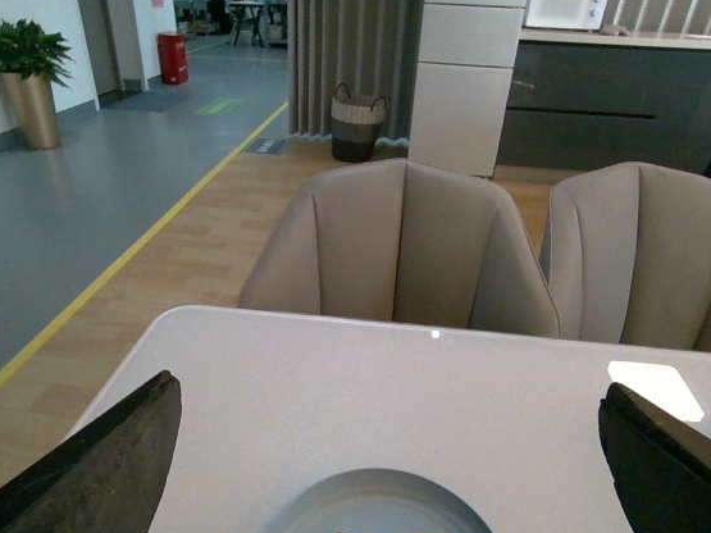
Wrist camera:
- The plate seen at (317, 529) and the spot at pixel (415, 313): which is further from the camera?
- The spot at pixel (415, 313).
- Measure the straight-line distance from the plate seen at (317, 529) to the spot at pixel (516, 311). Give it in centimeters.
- 47.0 centimeters.
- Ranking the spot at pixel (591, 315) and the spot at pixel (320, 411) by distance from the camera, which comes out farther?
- The spot at pixel (591, 315).
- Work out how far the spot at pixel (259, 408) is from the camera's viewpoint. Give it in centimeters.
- 58.7 centimeters.
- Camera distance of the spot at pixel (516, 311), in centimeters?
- 78.1 centimeters.
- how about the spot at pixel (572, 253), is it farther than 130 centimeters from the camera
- No.
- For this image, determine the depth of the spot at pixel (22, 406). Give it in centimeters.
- 144.0 centimeters.
